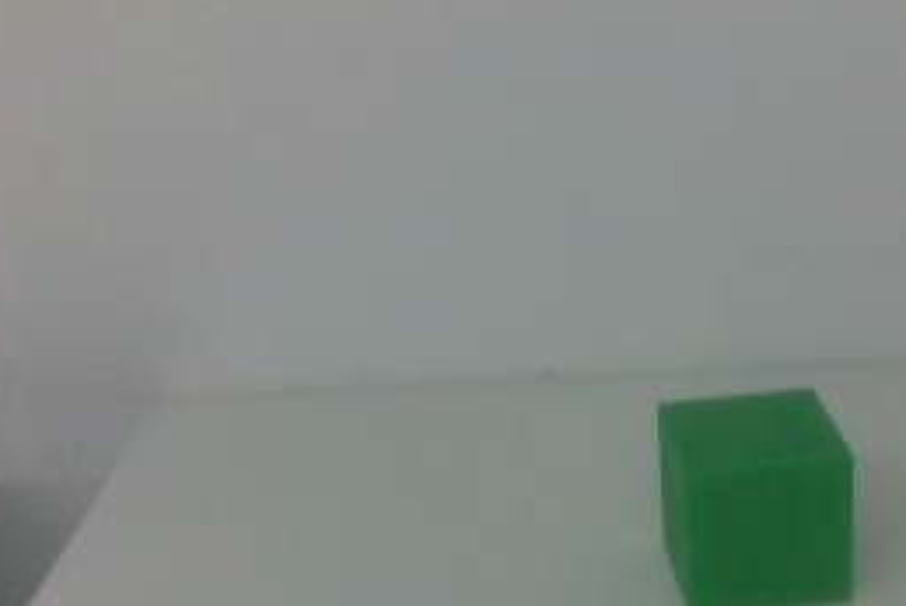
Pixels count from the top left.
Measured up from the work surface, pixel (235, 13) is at 15.7 centimeters.
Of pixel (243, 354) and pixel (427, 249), pixel (427, 249) is higher.
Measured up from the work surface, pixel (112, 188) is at 9.3 centimeters.
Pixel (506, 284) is 4.2 centimeters above the work surface.
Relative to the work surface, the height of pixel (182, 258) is 6.2 centimeters.
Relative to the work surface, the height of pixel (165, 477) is 0.0 centimeters.
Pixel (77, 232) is 7.6 centimeters above the work surface.
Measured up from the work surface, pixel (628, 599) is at 0.0 centimeters.
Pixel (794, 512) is 3.3 centimeters above the work surface.
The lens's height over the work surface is 25.5 centimeters.
